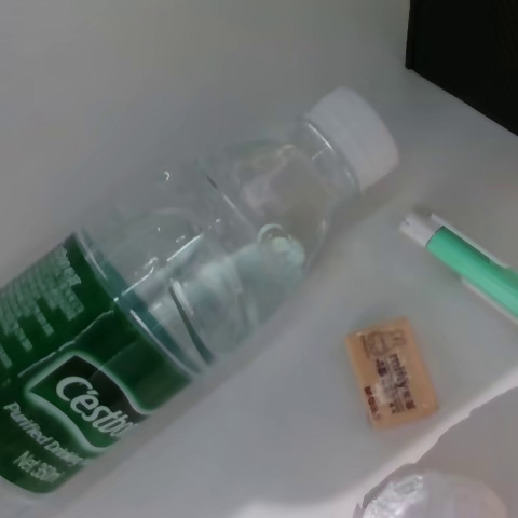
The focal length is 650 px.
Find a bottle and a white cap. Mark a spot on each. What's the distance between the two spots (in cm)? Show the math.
Bottle: pixel (56, 367), depth ≈ 18.3 cm
White cap: pixel (346, 121), depth ≈ 21.2 cm
Gap in the image plane ≈ 11.2 cm
Depth gap = 21.2 - 18.3 = 2.9 cm
Distance = √(gap in the image plane² + depth gap²) = √(11.2² + 2.9²) = 11.6 cm
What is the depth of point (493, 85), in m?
0.23
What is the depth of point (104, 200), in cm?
25.7
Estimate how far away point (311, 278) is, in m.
0.24
